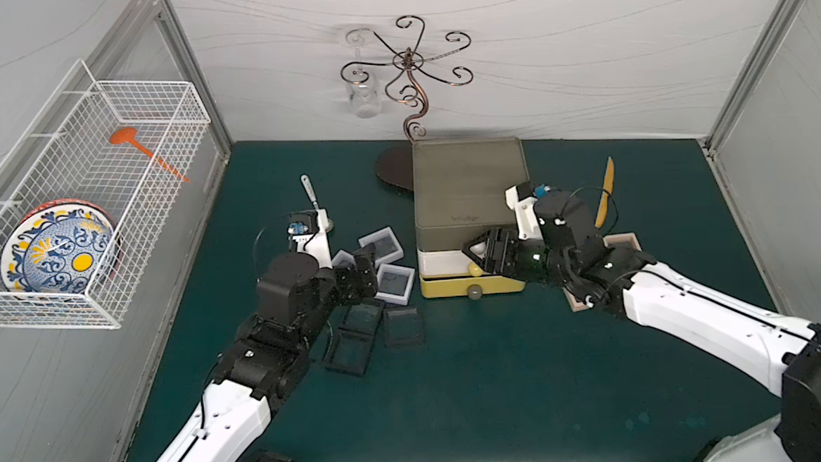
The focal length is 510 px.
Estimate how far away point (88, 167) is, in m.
0.760
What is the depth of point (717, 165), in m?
1.254
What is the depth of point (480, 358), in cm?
90.4
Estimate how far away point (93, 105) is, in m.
0.765
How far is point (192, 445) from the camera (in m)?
0.483
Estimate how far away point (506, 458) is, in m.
0.800
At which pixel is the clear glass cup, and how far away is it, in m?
(366, 105), 1.055 m
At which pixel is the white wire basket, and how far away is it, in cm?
(72, 229), 63.6 cm
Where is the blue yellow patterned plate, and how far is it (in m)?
(67, 247), 0.639 m
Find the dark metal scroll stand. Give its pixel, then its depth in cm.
(404, 87), 86.0 cm
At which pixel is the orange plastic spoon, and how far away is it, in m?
(126, 135), 0.798 m
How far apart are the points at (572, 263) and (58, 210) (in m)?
0.624
